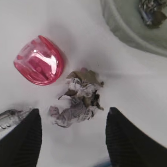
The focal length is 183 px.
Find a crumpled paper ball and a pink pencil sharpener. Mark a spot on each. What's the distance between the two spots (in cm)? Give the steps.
Crumpled paper ball: at (77, 100), depth ≈ 16.0 cm
Pink pencil sharpener: at (39, 60), depth ≈ 15.9 cm
Offset across the image ≈ 4.8 cm
Depth offset = 16.0 - 15.9 = 0.1 cm
Distance = √(offset across the image² + depth offset²) = √(4.8² + 0.1²) = 4.8 cm
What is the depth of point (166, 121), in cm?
17.1
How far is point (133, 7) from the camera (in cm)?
16.2
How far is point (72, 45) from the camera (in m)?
0.171
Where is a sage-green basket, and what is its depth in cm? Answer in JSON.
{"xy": [122, 27], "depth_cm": 16.5}
